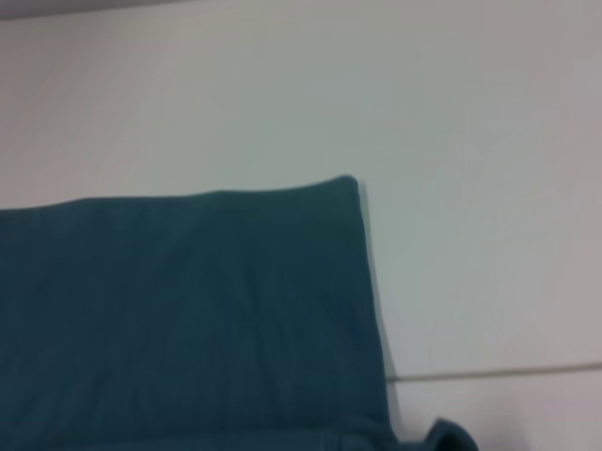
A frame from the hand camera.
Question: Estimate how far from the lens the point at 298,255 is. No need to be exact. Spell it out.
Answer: thirty-nine centimetres

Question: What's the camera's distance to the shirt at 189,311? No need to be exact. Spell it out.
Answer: thirty-six centimetres

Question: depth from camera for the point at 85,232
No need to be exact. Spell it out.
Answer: forty-three centimetres

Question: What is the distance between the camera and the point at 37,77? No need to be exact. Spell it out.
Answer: sixty-four centimetres

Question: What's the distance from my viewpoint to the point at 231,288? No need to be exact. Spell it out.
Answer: thirty-eight centimetres

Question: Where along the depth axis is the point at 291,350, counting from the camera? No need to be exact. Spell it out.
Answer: thirty-three centimetres

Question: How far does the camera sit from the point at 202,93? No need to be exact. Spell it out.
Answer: fifty-eight centimetres

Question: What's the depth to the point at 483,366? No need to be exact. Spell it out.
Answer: thirty-two centimetres

